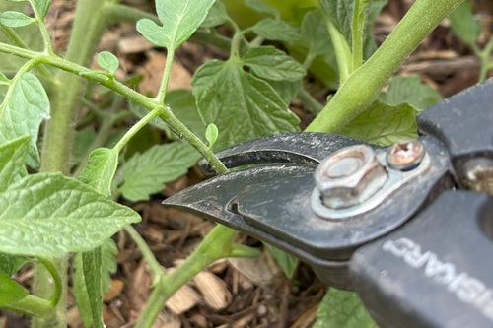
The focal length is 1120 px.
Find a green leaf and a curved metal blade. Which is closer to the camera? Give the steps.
Green leaf: at (240, 103), depth ~ 35.1 cm
Curved metal blade: at (283, 150), depth ~ 28.8 cm
Depths: 28.8 < 35.1
Answer: curved metal blade
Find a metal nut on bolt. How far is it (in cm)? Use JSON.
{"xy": [349, 176], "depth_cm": 26.1}
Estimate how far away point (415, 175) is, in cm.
26.1
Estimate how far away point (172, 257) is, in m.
0.388
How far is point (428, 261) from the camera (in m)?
0.245
